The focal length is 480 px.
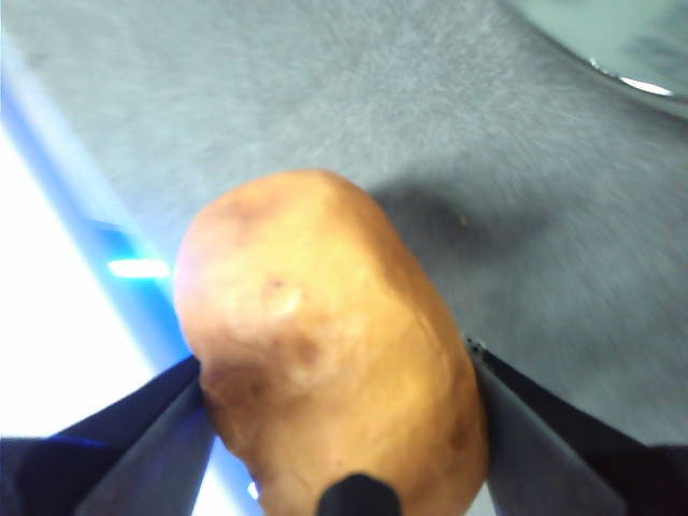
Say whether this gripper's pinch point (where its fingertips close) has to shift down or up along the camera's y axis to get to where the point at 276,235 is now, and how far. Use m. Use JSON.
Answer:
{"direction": "up", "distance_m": 0.030}

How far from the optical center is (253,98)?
0.173 metres

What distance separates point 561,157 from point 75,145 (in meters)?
0.176

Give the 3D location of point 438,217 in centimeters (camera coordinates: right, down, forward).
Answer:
(3.0, -1.3, 16.8)

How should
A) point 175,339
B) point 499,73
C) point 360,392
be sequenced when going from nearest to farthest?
point 360,392, point 499,73, point 175,339

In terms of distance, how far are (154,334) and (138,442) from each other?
11.6 centimetres

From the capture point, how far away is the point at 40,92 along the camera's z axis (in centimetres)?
18.5

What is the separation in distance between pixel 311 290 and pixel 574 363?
0.119m

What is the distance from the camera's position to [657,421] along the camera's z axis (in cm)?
16.3

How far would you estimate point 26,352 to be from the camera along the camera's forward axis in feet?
0.651

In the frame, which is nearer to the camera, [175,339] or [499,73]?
[499,73]

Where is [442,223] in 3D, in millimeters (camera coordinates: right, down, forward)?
(31, -12, 168)

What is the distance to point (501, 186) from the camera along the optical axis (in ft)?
0.539

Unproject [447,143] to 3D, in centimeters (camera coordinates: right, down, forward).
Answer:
(3.2, -3.9, 16.5)

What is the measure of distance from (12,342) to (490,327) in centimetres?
19.0

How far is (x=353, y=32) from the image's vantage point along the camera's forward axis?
6.54 inches

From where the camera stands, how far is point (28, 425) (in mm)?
199

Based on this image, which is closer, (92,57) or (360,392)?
(360,392)

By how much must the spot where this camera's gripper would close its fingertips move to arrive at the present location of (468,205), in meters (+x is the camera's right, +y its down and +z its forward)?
(0.040, -0.043, 0.032)

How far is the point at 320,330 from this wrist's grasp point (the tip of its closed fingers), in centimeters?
5.2

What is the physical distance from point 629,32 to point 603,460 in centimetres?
13.8

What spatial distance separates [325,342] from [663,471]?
0.051 m

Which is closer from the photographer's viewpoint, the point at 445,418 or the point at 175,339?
the point at 445,418

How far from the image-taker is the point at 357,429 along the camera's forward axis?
80mm

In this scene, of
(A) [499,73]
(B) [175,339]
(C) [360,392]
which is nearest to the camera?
(C) [360,392]

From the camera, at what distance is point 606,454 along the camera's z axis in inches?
3.00

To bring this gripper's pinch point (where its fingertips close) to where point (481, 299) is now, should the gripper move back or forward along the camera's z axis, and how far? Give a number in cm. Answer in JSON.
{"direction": "forward", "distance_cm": 3.4}
